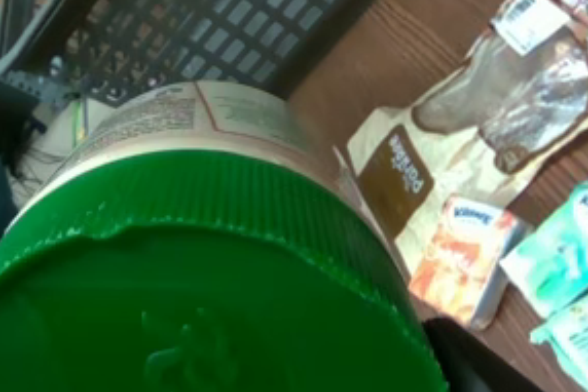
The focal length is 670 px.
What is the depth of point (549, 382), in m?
0.380
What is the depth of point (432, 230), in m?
0.474
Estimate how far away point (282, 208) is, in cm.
8.0
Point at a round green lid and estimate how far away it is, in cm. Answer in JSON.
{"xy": [177, 339], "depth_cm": 7.5}
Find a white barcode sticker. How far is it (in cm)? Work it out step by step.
Pixel: (533, 17)
Edges: (507, 43), (549, 1)
Apparent size = √((549 - 507)² + (43 - 1)²) = 59 px
Actual size ≈ 4.0 cm
Depth = focal length · actual size / apparent size = 670 · 4.0 / 59 = 45.4 cm
